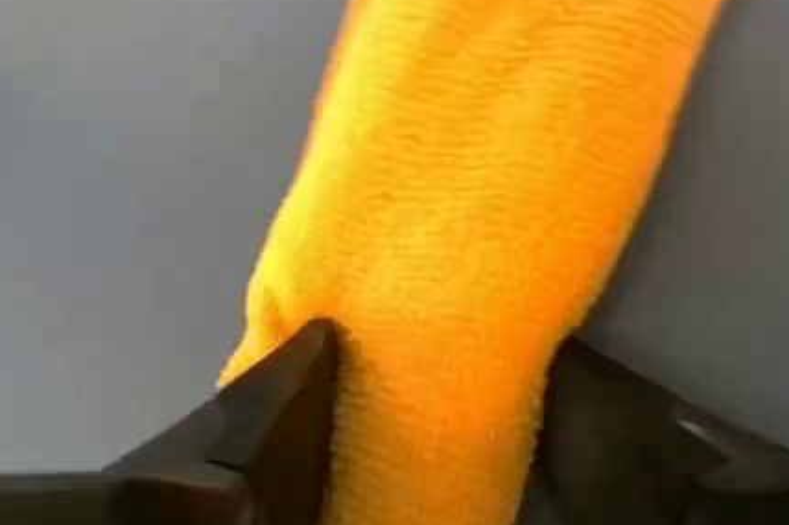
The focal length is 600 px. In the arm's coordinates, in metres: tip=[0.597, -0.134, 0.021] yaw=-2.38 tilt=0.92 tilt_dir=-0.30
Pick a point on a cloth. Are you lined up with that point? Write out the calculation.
Cloth: pixel (528, 23)
Going straight down, the gripper lands at: (427, 354)
Error right in the image ≈ 0.029 m
Error up in the image ≈ 0.055 m
Image right, in the arm's axes = (cos(yaw), sin(yaw)) = (cos(-2.38), sin(-2.38)) = (-0.724, -0.690)
Image up, in the arm's axes = (-sin(yaw), cos(yaw)) = (0.690, -0.724)
Move = error right × image right + error up × image up = 0.029 × (-0.724, -0.690) + 0.055 × (0.690, -0.724) = (0.017, -0.060) m
Goal = tip + move = (0.597, -0.134) + (0.017, -0.060) = (0.614, -0.194) m
Distance to move = √(0.017² + (-0.060)²) = 0.062 m
Lined up (within 0.02 m)? 0.062 ≥ 0.02, so no
